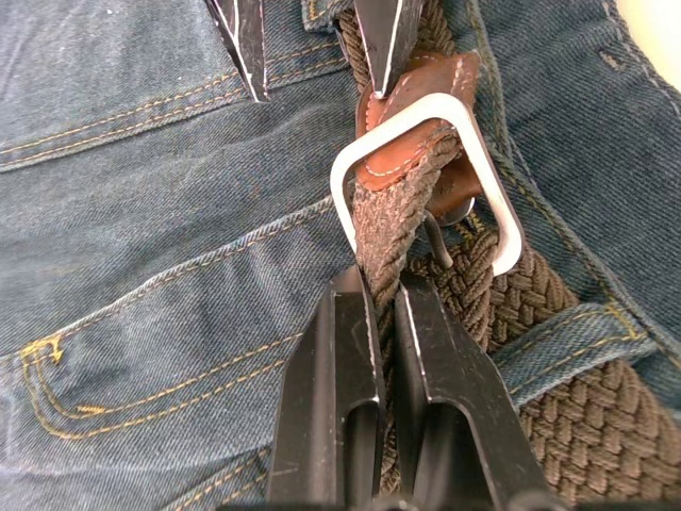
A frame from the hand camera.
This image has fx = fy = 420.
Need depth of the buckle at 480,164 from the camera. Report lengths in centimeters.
The depth is 8.5 centimeters.

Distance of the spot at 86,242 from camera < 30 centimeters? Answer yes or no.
yes

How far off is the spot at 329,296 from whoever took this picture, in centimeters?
7.5 centimeters or so.

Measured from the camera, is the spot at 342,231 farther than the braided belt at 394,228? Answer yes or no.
yes

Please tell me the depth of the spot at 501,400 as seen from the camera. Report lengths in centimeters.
Around 6.0 centimeters.

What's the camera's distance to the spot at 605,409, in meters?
That's 0.081 meters.

